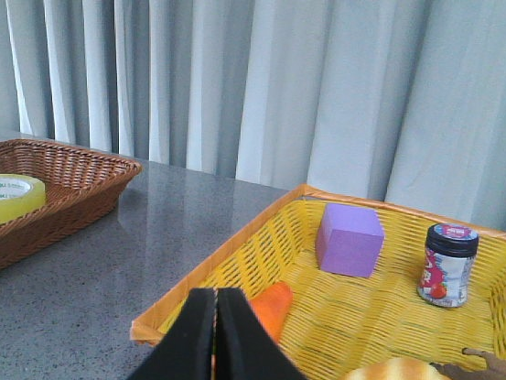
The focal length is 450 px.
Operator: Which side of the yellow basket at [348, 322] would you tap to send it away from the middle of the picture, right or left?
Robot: Left.
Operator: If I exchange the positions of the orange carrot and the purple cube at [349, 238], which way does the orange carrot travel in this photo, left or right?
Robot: Right.
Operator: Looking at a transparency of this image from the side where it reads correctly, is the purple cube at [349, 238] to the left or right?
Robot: Right.
